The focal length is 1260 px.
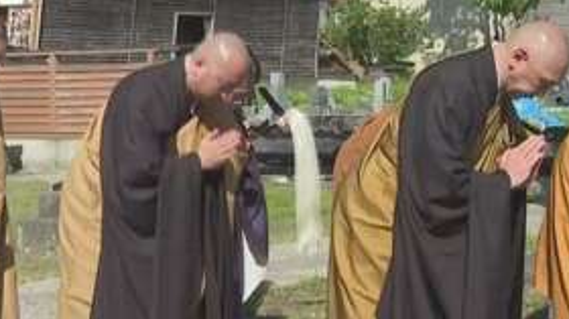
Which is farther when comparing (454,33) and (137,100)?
(454,33)

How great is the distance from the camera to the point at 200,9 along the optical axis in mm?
24469

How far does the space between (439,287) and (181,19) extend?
20.2 meters

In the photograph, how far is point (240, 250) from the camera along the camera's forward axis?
5.88m

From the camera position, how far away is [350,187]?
189 inches

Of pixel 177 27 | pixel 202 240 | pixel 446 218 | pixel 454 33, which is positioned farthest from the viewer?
pixel 454 33

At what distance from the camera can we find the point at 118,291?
5.11 m

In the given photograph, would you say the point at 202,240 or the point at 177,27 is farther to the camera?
the point at 177,27

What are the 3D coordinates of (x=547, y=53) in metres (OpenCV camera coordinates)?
(0.93, -0.38, 4.41)

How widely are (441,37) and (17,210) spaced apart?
3223 cm

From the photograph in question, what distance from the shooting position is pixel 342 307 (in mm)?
4730

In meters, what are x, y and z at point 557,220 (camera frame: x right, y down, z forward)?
(1.53, 0.34, 6.94)

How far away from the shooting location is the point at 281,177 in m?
17.5

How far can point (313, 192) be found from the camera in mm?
7203

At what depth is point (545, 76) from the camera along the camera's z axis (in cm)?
442

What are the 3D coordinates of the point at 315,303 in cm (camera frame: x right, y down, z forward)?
(22, 100, 871)

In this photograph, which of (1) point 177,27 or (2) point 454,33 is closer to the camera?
(1) point 177,27

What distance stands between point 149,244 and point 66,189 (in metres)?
0.58

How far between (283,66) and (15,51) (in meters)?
7.12

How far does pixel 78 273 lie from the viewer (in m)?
5.34

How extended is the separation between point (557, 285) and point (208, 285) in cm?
251

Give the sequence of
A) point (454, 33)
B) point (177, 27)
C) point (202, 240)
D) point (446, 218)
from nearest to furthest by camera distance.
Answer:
point (446, 218), point (202, 240), point (177, 27), point (454, 33)

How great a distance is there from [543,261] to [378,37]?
106ft
